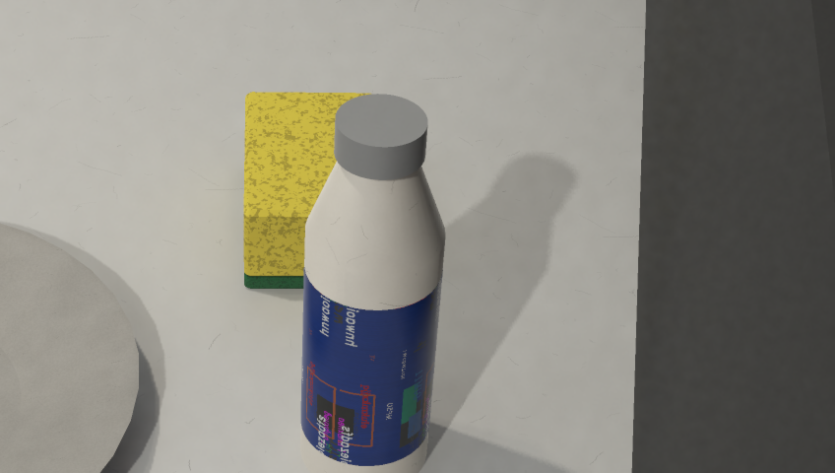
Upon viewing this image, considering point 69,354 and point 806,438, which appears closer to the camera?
point 806,438

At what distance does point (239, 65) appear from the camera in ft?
2.79

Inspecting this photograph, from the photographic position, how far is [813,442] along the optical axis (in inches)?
11.36

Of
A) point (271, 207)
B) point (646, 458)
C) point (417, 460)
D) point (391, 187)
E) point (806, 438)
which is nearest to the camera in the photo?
point (806, 438)

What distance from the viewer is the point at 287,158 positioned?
722mm

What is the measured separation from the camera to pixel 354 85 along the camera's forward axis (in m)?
0.84

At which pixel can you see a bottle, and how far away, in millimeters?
(371, 296), 572 millimeters

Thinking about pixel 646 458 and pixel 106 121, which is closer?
pixel 646 458

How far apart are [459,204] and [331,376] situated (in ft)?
0.62

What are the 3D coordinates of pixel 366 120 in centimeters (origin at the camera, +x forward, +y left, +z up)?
(55.6, 1.6, 3.7)

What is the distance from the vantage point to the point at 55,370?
66.0cm

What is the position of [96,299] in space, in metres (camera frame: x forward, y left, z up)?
(0.681, 0.127, -0.025)

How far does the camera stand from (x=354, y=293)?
57.2 cm

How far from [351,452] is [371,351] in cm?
5.0

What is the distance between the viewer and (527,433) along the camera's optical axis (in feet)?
2.17

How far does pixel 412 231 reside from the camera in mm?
566

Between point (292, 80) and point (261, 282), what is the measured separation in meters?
0.16

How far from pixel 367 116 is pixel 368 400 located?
10.5 centimetres
